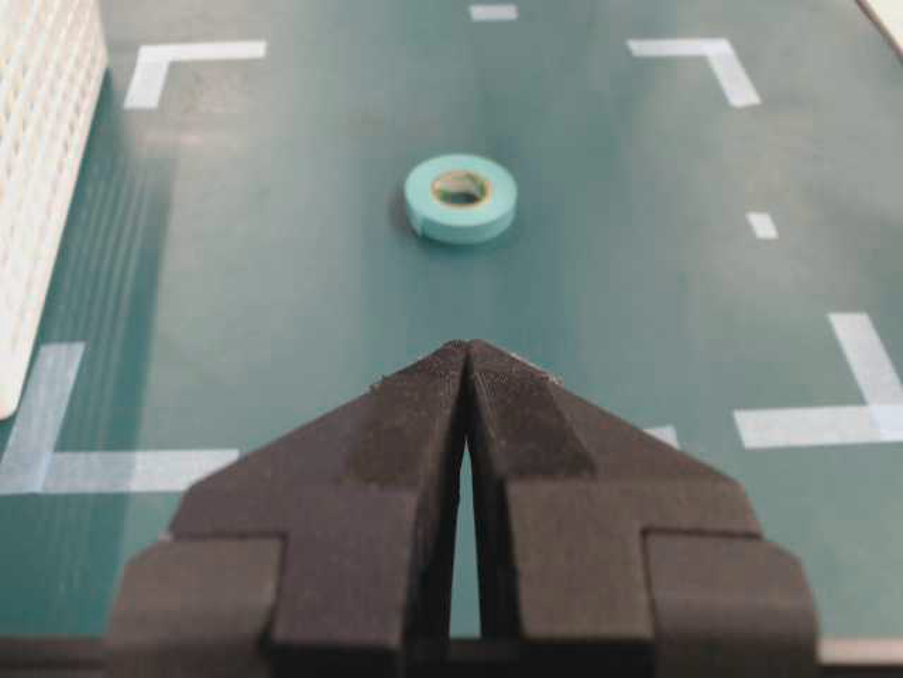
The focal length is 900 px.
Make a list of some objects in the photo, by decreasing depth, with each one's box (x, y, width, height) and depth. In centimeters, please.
1. teal tape roll: [405, 154, 113, 90]; 43.7 cm
2. white perforated plastic basket: [0, 0, 107, 420]; 39.8 cm

